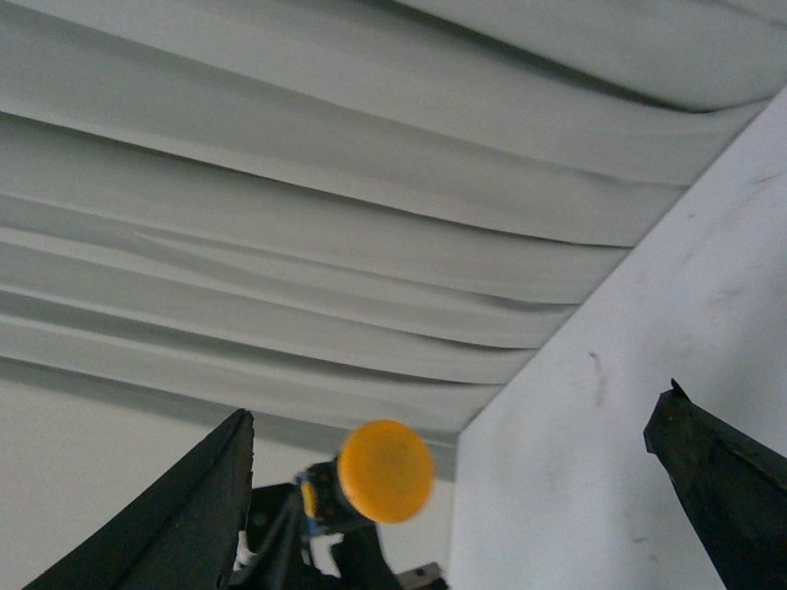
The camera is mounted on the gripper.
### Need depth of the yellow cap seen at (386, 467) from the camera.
approximately 184 millimeters

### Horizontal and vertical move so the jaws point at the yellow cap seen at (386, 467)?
left 11 millimeters / down 77 millimeters

